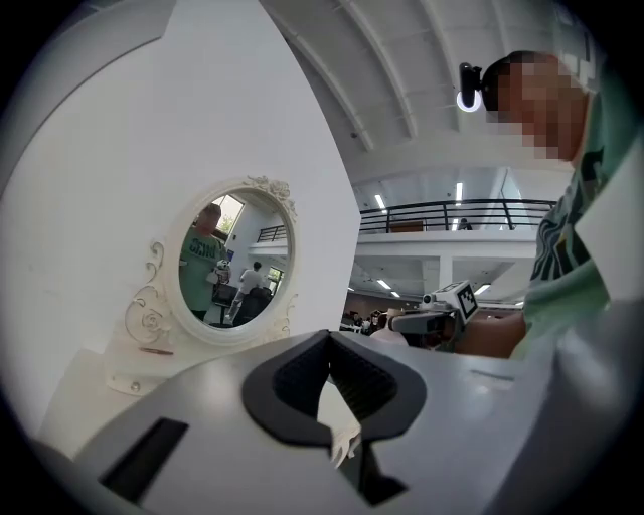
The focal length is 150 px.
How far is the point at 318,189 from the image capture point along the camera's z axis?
0.897 m

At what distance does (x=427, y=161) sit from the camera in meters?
3.416

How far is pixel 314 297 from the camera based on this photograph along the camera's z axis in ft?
2.913

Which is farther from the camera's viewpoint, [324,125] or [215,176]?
[324,125]

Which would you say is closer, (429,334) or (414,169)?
(429,334)

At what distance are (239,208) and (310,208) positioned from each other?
1.300 feet

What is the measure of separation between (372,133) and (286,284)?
528.0cm

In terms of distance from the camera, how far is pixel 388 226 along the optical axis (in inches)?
131.52

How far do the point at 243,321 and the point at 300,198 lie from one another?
650 mm

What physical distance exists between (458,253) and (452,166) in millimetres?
2796

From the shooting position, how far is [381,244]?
3.176m

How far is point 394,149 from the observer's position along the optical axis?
391.8cm

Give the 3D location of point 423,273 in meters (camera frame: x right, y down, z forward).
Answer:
(2.703, 0.447, 3.714)

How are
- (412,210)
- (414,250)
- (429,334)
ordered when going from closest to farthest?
(429,334) → (414,250) → (412,210)

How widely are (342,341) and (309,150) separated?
1023 mm

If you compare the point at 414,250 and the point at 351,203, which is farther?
the point at 414,250

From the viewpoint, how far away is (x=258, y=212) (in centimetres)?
62.2

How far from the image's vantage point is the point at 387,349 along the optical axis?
76mm

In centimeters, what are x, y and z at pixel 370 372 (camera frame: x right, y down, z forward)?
(2.4, 5.9, 6.5)

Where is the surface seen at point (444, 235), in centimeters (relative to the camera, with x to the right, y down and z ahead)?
(225.7, -39.4, 241.1)

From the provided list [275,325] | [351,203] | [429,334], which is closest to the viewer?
[429,334]

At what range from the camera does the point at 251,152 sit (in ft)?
1.728

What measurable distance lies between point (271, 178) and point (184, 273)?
1.660 ft
